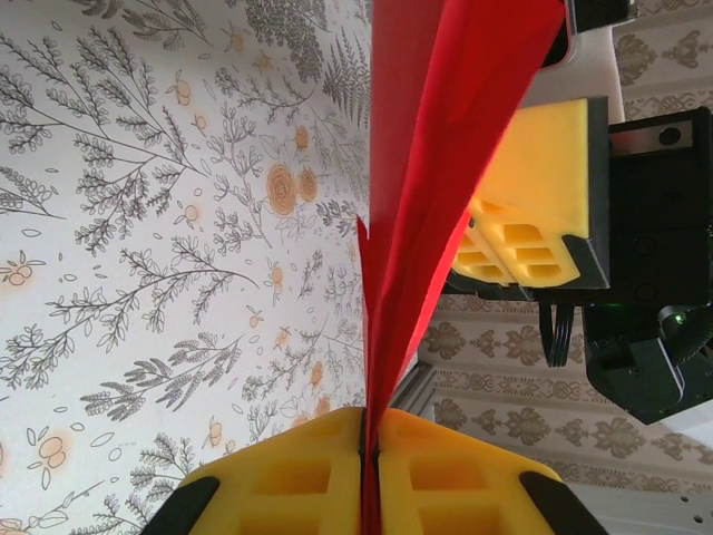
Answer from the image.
How far into the scene is the surface at (138,166), counting from the camera? -> Roughly 216 millimeters
Any idea how far the sheet at (412,223) is from the surface at (270,312)? -> Roughly 262 millimeters
Work out how far the surface at (422,249) is from the camera's viewpoint. -> Roughly 71 millimeters
Where along the depth axis is the surface at (529,262), counting from the camera? -> Roughly 125 millimeters
